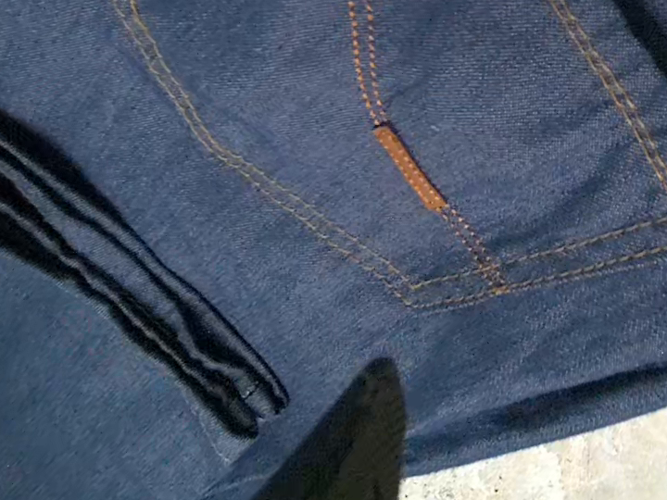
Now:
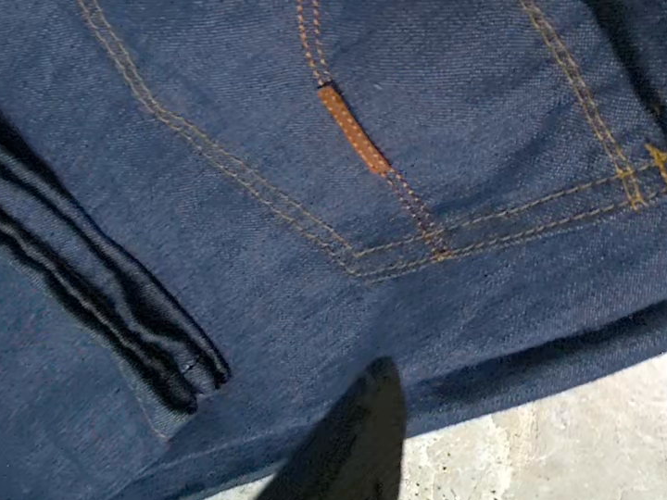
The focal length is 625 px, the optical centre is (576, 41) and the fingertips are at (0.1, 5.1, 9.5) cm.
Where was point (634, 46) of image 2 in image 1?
out of view
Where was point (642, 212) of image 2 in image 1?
out of view
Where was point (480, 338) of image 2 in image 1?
[540, 371]
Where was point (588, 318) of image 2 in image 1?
[650, 355]
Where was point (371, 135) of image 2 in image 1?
[427, 172]
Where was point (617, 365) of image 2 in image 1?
out of view
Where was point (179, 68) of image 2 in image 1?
[238, 111]
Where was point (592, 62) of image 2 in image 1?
[652, 105]
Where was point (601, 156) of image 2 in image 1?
[661, 196]
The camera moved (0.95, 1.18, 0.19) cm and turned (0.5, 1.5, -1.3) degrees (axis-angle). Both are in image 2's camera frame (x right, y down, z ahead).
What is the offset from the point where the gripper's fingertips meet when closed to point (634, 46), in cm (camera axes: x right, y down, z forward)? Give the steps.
Same point in image 1: out of view, so can't triangulate
Depth by eye ≈ 14.7 cm
Right of the camera = (x - centre x) · depth / focal length = (634 - 576) · 14.7 / 625 = 1.4 cm
Down from the camera = (y - centre y) · depth / focal length = (46 - 41) · 14.7 / 625 = 0.1 cm
Offset = (right, down, depth) - fingertips = (1.4, 0.1, 14.7) - (0.1, 5.1, 9.5) = (1.3, -5.0, 5.2) cm
Between the fingers? no
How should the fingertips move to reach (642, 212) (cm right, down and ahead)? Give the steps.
Same point in image 1: out of view, so can't triangulate
Depth by eye ≈ 15.5 cm
Right of the camera ≈ 1.6 cm
Down from the camera ≈ 4.0 cm
Offset = (right, down, depth) - fingertips = (1.6, 4.0, 15.5) - (0.1, 5.1, 9.5) = (1.5, -1.1, 6.0) cm
Between the fingers? no
